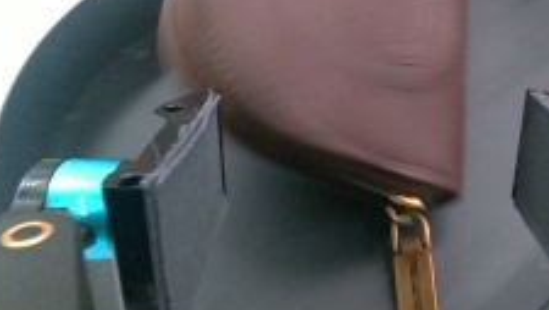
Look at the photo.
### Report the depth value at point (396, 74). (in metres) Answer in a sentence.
Point (396, 74) is at a depth of 0.134 metres.

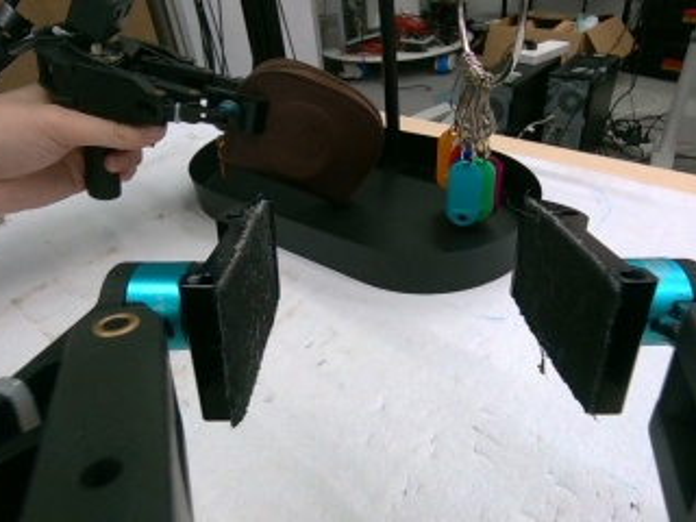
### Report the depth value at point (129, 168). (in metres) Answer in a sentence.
Point (129, 168) is at a depth of 0.344 metres.

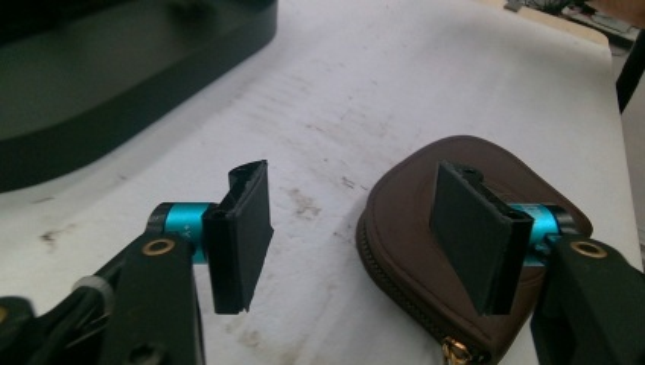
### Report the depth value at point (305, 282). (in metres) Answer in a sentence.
Point (305, 282) is at a depth of 0.150 metres.

